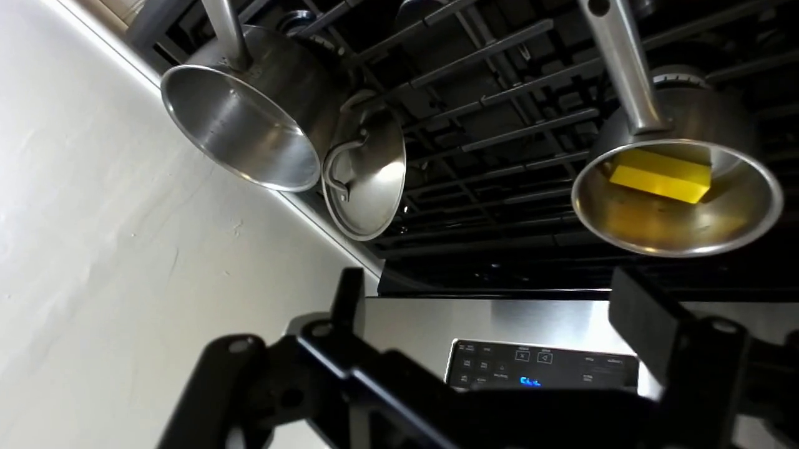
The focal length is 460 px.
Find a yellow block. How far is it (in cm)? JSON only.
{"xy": [656, 173], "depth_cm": 42.7}
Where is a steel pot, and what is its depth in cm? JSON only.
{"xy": [267, 77], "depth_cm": 44.7}
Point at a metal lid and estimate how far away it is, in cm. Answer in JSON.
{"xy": [364, 161], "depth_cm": 56.4}
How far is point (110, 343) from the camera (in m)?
0.639
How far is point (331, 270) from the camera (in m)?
0.914
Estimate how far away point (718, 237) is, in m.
0.408
